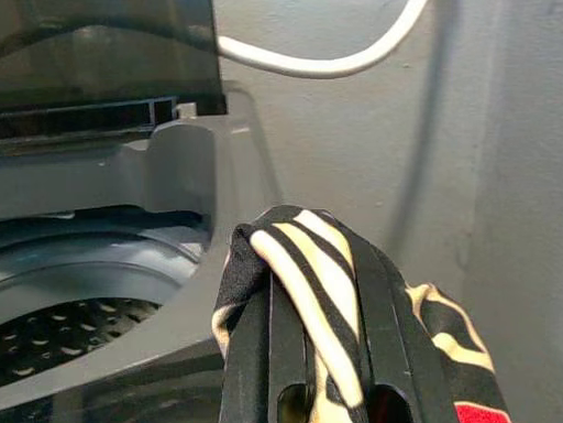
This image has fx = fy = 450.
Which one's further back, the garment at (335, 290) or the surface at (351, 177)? surface at (351, 177)
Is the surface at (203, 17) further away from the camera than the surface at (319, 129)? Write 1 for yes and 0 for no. 0
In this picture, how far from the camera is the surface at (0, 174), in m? 0.406
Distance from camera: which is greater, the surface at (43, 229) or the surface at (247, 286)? surface at (43, 229)
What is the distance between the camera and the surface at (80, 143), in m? 0.407
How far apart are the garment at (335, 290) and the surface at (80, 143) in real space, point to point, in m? 0.392
